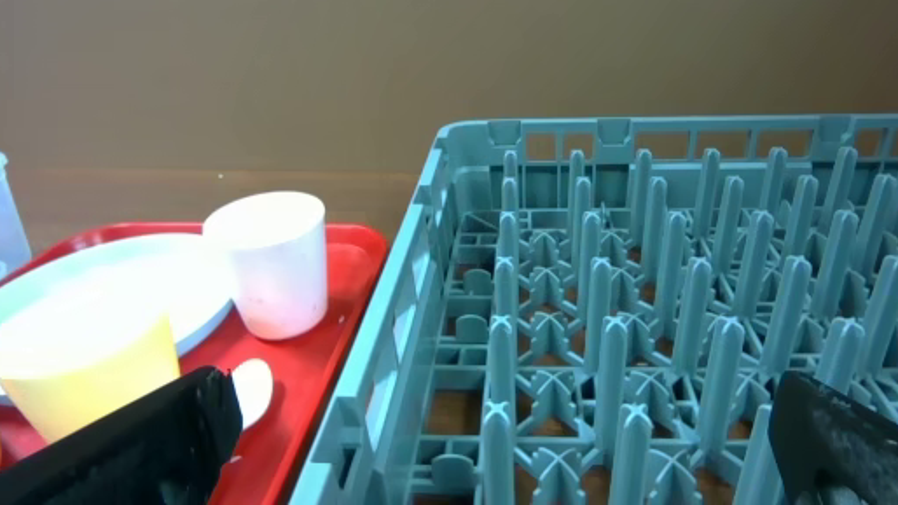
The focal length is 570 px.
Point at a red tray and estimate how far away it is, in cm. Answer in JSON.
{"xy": [304, 359], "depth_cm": 36.6}
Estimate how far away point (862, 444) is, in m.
0.071
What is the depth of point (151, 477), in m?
0.074
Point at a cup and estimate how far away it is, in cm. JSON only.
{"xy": [266, 228], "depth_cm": 37.2}
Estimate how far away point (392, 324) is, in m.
0.247
